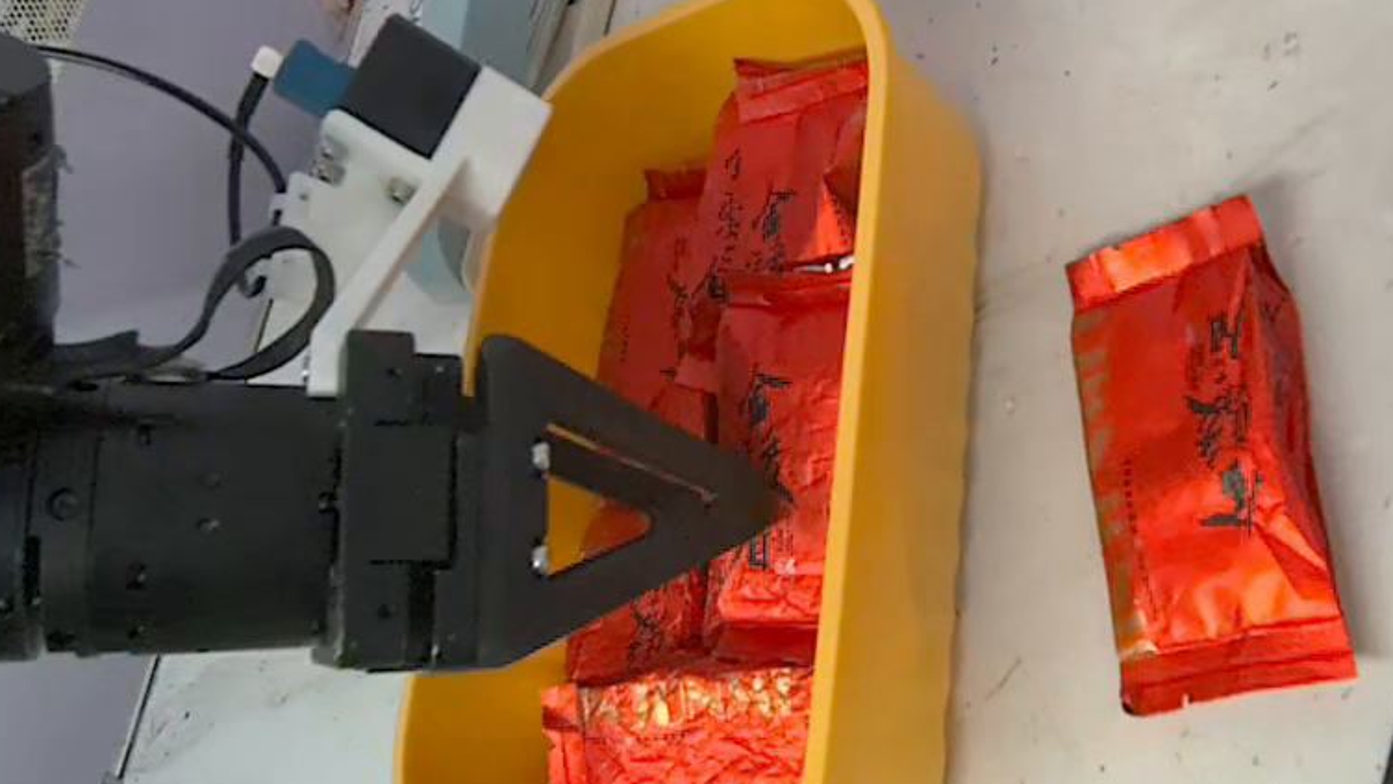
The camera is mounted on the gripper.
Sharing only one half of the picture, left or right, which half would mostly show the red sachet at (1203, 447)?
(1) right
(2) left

1

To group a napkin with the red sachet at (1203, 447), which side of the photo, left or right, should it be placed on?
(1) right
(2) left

1

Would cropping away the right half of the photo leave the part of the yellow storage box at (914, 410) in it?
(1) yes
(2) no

2

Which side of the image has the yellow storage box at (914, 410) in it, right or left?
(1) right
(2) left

1

